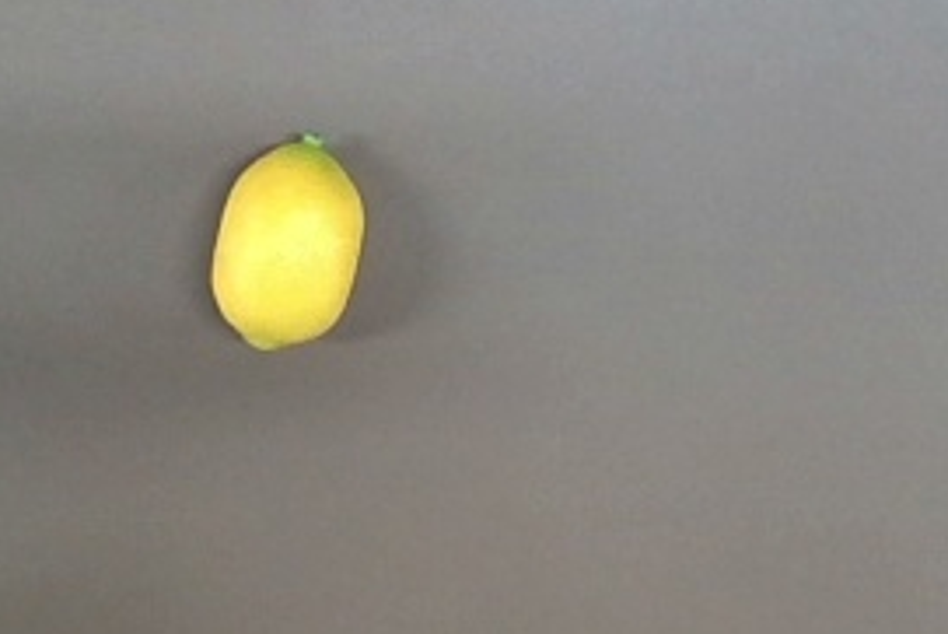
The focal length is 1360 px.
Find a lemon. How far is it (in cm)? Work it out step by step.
Pixel: (292, 229)
Edge pixels: (267, 349), (310, 133)
Apparent size = sqrt((310 - 267)^2 + (349 - 133)^2) = 220 px
Physical size: about 9.3 cm
Depth = focal length * physical size / apparent size = 1360 * 9.3 / 220 = 57.5 cm
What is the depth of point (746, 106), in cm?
60.4
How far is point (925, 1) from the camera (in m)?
0.596
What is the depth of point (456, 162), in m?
0.604
